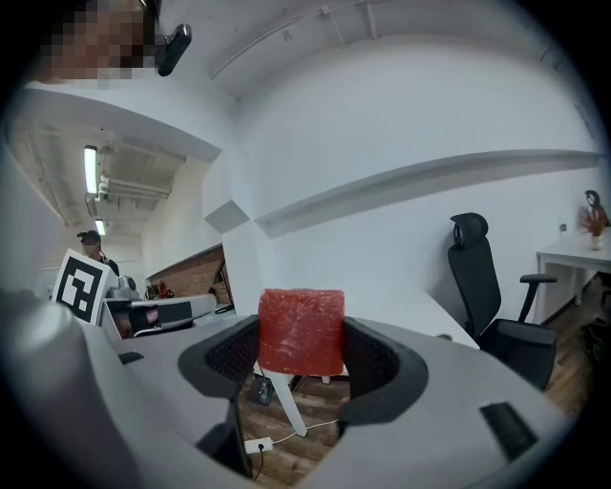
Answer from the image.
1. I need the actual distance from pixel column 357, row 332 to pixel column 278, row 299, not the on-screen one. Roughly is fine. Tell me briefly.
Roughly 5 cm in a straight line.
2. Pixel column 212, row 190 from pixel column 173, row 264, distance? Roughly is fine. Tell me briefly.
Estimated: 185 cm.
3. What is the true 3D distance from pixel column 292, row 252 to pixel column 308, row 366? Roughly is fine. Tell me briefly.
Somewhere around 105 cm.
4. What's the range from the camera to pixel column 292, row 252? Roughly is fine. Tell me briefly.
Roughly 112 cm.
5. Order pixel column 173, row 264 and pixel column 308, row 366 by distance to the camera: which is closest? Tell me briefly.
Pixel column 308, row 366 is closer.
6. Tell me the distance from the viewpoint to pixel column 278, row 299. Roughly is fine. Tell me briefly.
The depth is 9 cm.
